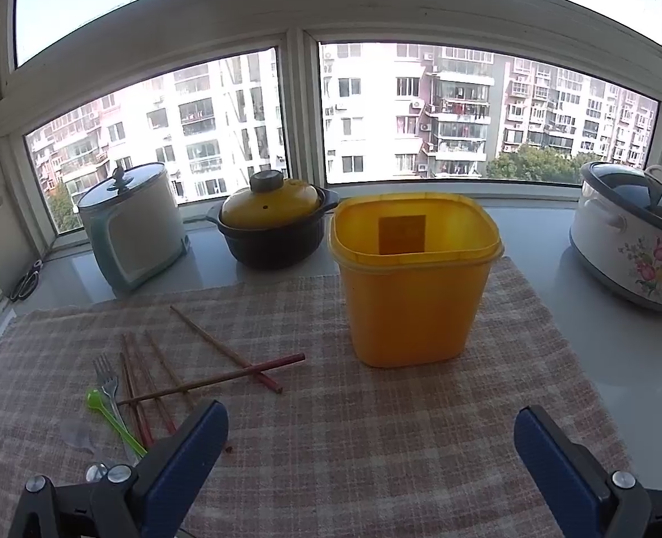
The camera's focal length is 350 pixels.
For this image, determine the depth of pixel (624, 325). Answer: 13.2 in
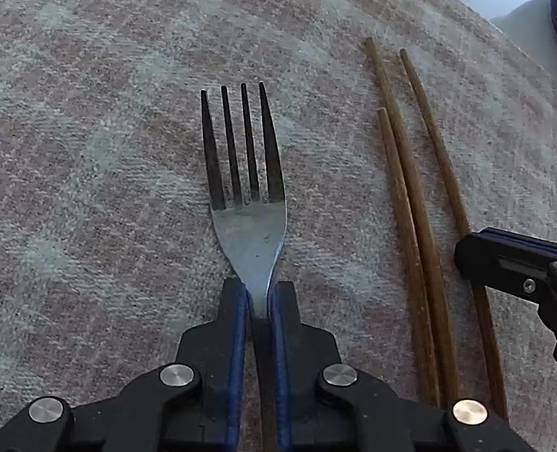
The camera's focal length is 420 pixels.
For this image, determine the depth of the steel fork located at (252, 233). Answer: 5.3 in
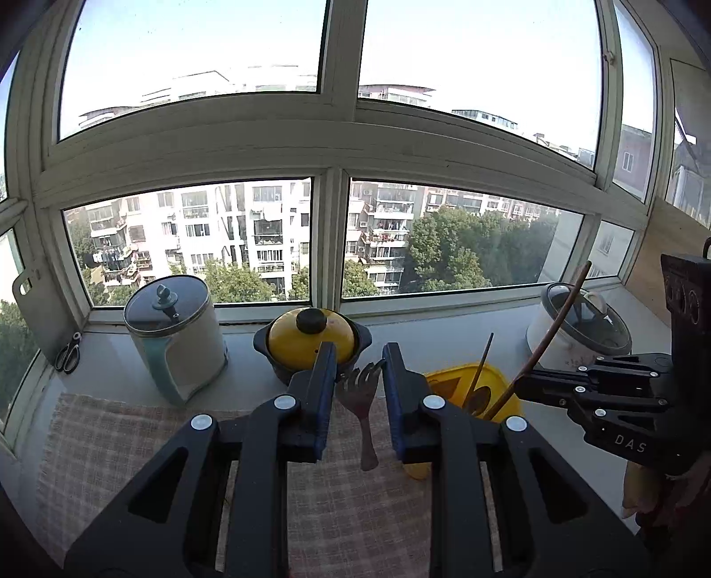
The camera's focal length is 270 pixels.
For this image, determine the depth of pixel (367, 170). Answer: 17.9 in
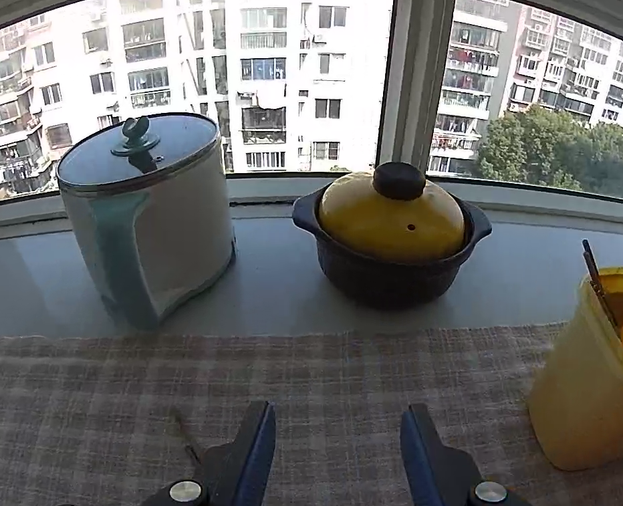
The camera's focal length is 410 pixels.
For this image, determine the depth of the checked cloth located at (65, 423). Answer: 11.4 in
